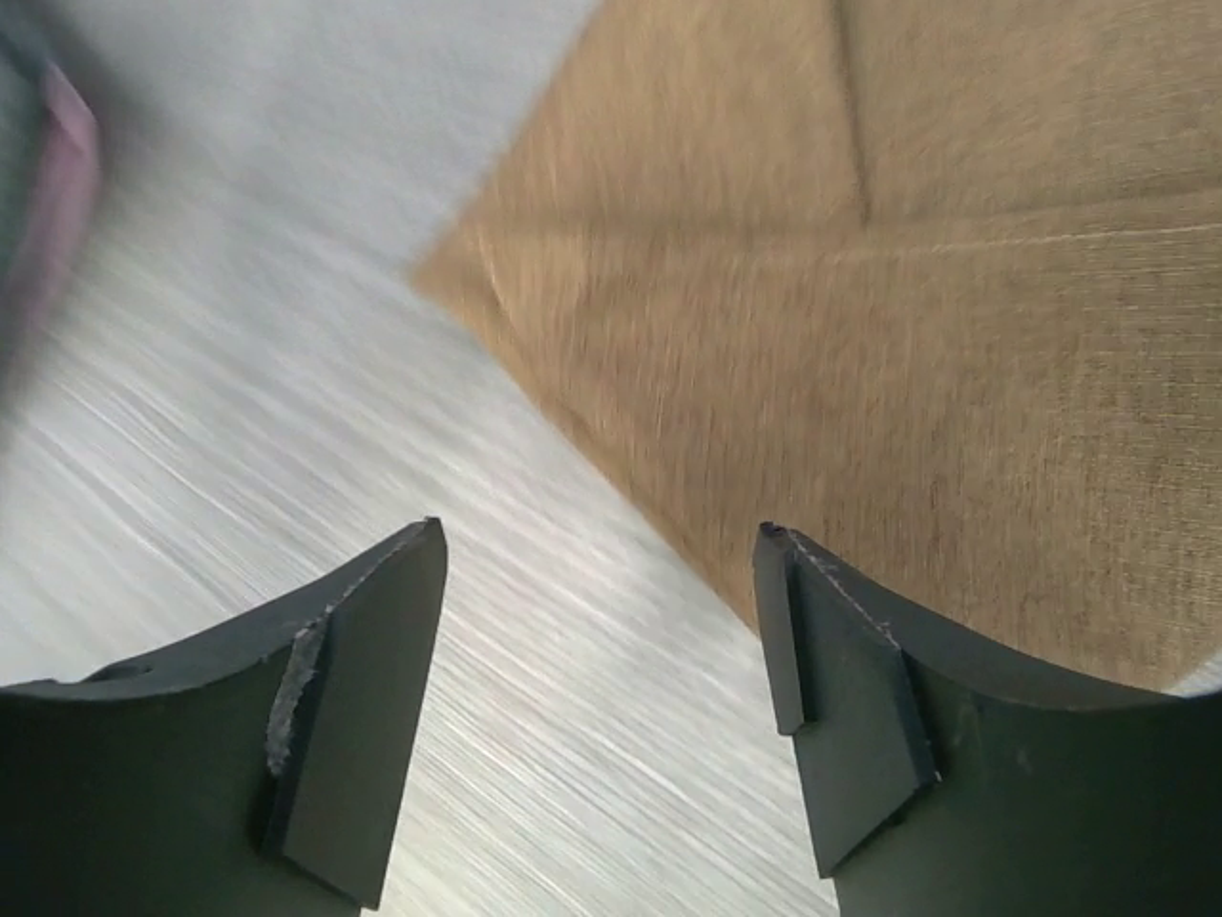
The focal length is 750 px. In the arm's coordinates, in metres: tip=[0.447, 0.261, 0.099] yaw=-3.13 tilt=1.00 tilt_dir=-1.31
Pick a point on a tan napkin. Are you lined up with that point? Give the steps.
Tan napkin: pixel (854, 272)
Spot straight below the gripper: (699, 539)
Offset right in the picture ~ 0.046 m
Offset up in the picture ~ 0.072 m
Picture right, in the arm's axes = (cos(yaw), sin(yaw)) = (cos(-3.13), sin(-3.13)) = (-1.000, -0.012)
Picture up, in the arm's axes = (-sin(yaw), cos(yaw)) = (0.012, -1.000)
Move = offset right * picture right + offset up * picture up = 0.046 * (-1.000, -0.012) + 0.072 * (0.012, -1.000) = (-0.045, -0.073) m
Target = tip + move = (0.447, 0.261) + (-0.045, -0.073) = (0.402, 0.188) m
Distance to move = sqrt((-0.045)**2 + (-0.073)**2) = 0.086 m
Lined up (within 0.02 m)? 0.086 >= 0.02, so no
